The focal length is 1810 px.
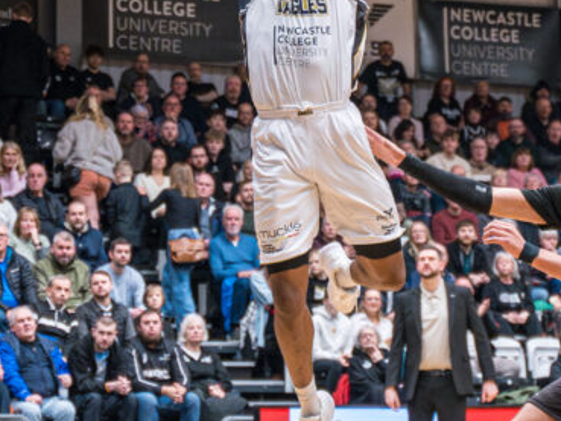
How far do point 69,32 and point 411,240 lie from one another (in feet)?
23.8

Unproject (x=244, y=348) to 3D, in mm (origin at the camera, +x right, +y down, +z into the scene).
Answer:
(-381, 1435, 18891)

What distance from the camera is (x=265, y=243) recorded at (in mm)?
8503

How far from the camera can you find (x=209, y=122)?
2278 cm

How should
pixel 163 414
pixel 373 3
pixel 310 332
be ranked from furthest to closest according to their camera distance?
pixel 373 3 → pixel 163 414 → pixel 310 332

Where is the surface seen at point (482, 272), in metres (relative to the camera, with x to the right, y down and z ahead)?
(2.24, 0.69, 20.23)

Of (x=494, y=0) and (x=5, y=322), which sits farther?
(x=494, y=0)

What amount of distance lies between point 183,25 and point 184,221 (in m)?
6.29

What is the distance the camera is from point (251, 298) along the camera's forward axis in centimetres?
1906

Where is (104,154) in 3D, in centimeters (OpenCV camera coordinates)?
(-206, -66, 2111)

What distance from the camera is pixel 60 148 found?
2108 centimetres

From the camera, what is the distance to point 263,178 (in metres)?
8.50

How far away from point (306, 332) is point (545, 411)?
1.15 meters

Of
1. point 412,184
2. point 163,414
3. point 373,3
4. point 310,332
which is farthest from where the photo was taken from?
point 373,3

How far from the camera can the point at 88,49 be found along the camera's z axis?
904 inches

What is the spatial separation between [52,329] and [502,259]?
17.1ft

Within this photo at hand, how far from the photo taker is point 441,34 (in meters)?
27.4

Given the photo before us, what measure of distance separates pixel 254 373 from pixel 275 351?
1.01 ft

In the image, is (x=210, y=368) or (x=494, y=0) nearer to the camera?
(x=210, y=368)

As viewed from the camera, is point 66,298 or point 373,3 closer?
point 66,298

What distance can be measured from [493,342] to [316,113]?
1082 cm

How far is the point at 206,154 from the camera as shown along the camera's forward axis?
21442 millimetres

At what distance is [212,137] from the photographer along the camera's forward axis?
2212cm
